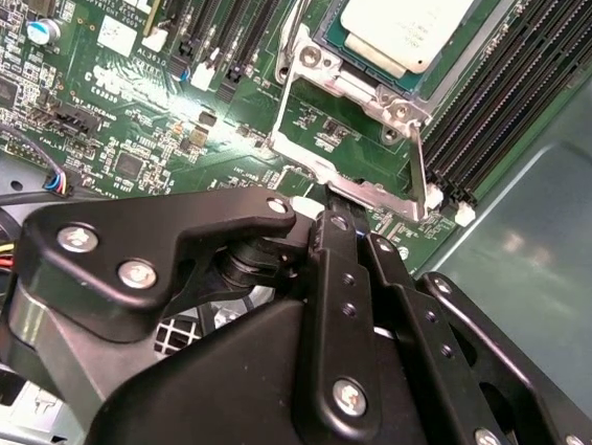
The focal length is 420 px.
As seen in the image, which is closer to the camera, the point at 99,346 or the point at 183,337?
the point at 99,346

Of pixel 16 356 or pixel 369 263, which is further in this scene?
pixel 369 263

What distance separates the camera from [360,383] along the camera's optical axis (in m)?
0.068

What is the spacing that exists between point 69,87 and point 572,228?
216mm

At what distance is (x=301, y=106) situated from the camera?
7.28 inches

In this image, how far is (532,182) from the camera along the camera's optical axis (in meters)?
0.189

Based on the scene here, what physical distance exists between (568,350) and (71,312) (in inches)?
6.09

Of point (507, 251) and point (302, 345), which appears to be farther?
point (507, 251)

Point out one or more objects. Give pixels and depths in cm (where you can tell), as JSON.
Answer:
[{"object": "cpu cover", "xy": [374, 195], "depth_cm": 15.9}, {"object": "thin silver locking lever", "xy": [420, 171]}, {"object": "case wall", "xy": [559, 232], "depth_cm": 16.5}]

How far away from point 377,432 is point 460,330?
0.184 feet

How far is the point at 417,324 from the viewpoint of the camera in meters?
0.090

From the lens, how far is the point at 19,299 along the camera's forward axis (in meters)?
0.072

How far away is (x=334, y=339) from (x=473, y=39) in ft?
0.498

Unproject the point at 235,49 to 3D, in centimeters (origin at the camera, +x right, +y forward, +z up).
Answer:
(-2.5, 16.9, 7.1)

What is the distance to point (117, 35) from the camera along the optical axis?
0.168 metres

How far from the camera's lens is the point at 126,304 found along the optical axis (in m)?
0.067

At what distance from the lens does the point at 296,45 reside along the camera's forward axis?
16.8 cm

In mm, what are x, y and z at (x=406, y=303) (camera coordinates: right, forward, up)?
(26, 97, -19)
